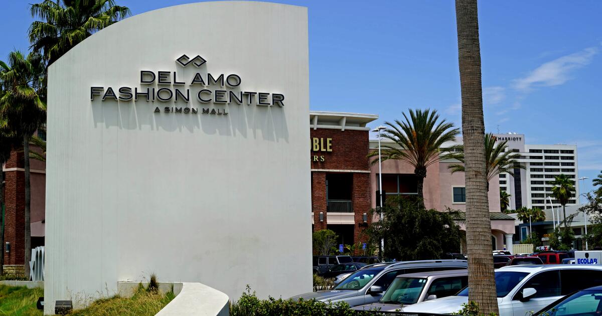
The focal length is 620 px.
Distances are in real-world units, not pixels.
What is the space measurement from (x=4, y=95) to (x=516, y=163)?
3910 centimetres

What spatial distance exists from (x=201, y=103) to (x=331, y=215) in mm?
33257

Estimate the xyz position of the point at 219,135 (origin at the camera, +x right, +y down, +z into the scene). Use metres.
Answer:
(-2.71, -0.74, 20.44)

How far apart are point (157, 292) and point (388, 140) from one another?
142 feet

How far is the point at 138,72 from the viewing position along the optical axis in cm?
2023

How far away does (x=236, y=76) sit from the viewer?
2083 centimetres

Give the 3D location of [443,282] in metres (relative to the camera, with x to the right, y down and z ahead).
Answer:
(3.15, 2.76, 13.61)

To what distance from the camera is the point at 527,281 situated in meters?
11.8

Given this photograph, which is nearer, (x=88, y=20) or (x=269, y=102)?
(x=269, y=102)

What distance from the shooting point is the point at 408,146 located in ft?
160

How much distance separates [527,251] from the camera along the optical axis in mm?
71125

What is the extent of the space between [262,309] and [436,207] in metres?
46.3

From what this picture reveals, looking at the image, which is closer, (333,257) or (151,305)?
(151,305)

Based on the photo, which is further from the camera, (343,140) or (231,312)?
(343,140)

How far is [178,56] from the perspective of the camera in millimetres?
20516

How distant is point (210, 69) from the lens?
67.9 feet

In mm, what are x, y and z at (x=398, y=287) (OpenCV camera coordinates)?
(2216, 2945, 13969)

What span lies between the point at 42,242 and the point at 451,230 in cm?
3516

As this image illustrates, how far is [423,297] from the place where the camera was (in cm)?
1319

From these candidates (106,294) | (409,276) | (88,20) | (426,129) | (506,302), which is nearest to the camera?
(506,302)

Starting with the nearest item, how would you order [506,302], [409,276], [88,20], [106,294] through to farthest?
[506,302]
[409,276]
[106,294]
[88,20]

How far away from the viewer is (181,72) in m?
20.5

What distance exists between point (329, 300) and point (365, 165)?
42.7m
